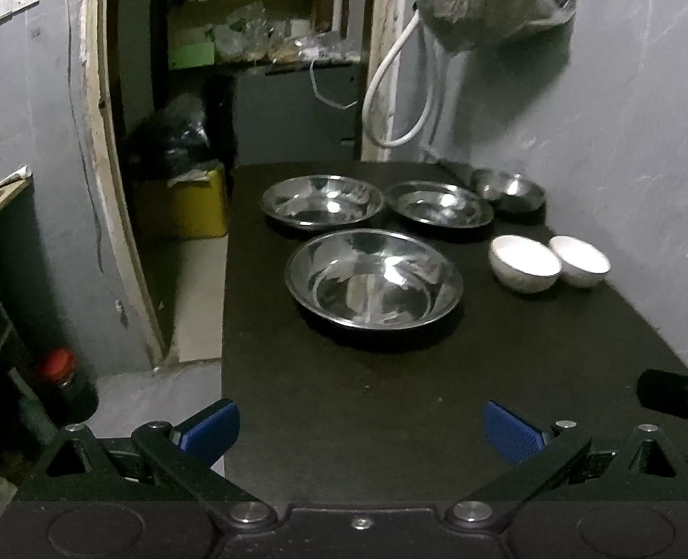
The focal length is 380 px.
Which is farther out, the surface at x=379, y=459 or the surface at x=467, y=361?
surface at x=467, y=361

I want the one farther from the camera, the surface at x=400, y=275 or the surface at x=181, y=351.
surface at x=181, y=351

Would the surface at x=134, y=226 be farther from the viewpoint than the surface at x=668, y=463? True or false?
true

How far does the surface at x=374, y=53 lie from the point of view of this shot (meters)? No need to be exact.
0.85

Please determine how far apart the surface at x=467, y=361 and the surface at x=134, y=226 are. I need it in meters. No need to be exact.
1.07

